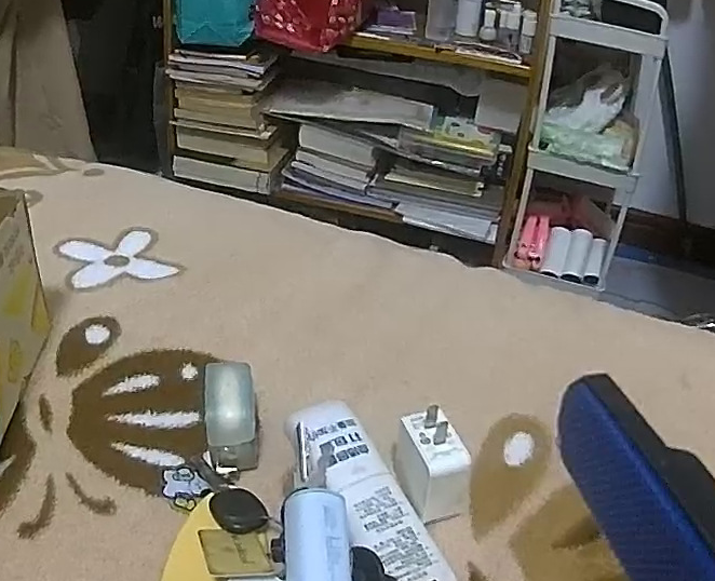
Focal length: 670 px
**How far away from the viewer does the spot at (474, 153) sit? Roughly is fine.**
~116 cm

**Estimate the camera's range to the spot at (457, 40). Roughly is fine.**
~110 cm

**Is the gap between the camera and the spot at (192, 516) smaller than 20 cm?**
No

